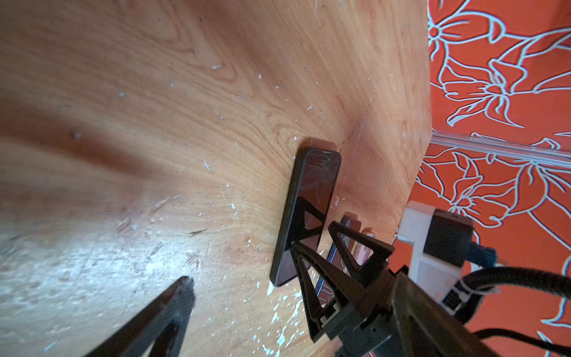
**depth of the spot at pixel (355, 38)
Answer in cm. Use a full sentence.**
The camera sees the spot at pixel (355, 38) at a depth of 21.9 cm.

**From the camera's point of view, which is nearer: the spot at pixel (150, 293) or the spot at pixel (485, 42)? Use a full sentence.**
Of the spot at pixel (150, 293) and the spot at pixel (485, 42), the one in front from the camera's view is the spot at pixel (150, 293).

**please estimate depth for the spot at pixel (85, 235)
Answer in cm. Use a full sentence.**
The spot at pixel (85, 235) lies at roughly 9.8 cm from the camera.

